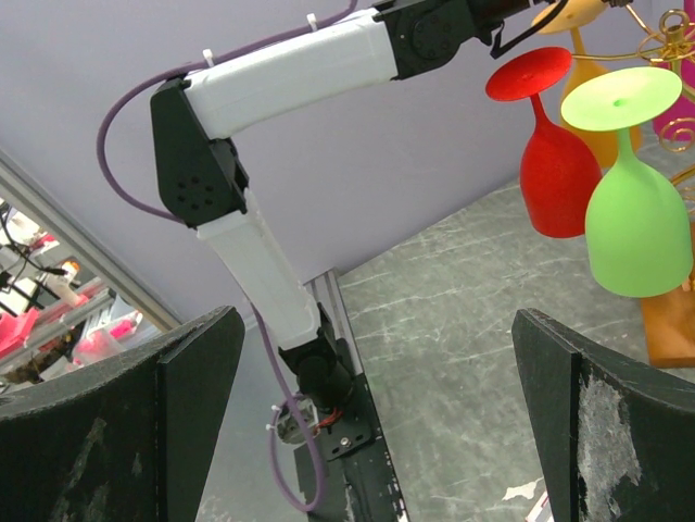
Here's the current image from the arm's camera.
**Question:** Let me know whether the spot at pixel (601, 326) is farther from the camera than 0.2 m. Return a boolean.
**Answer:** true

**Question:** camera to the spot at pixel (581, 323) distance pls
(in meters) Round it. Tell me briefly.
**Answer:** It's about 0.58 m away.

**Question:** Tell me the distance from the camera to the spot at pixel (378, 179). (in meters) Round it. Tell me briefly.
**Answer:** 0.84 m.

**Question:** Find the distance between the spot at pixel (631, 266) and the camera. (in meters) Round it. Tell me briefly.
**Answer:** 0.36 m.

